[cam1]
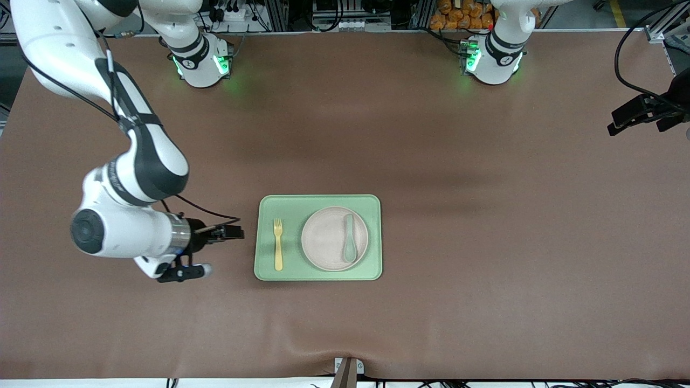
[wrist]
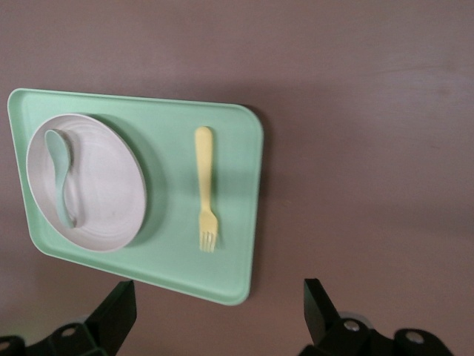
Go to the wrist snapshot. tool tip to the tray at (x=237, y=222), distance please 19.6 cm
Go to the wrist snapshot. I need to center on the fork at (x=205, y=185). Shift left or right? left
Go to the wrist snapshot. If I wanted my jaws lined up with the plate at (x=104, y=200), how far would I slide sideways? left: 18.1 cm
